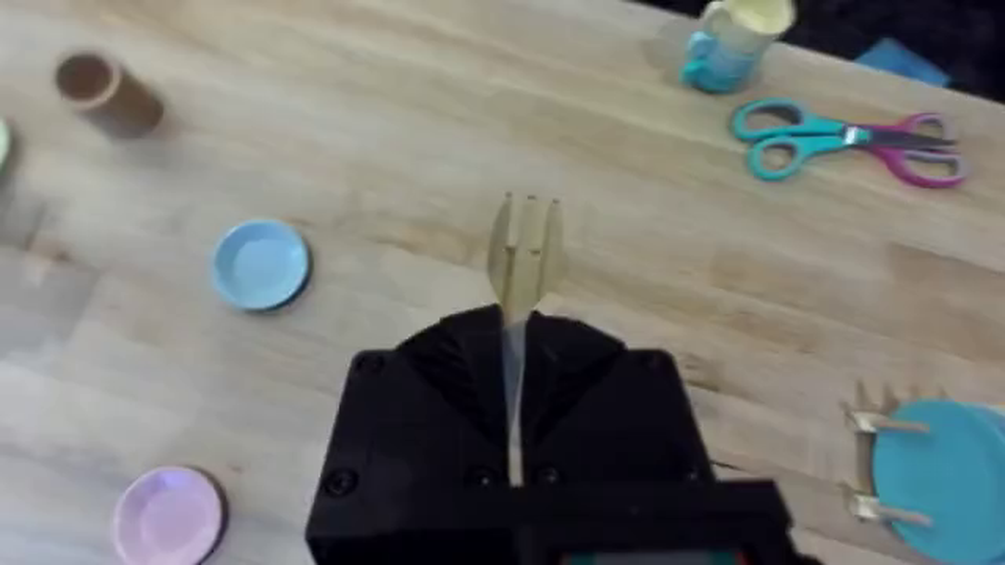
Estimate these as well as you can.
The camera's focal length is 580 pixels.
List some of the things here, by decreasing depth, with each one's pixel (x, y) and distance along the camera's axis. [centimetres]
- scissors: [806, 134], 54.5 cm
- light blue plate: [263, 264], 49.3 cm
- brown cup: [95, 85], 49.0 cm
- yellow and blue cup: [734, 36], 48.0 cm
- pink plate: [173, 515], 44.5 cm
- light blue plate: [953, 474], 42.7 cm

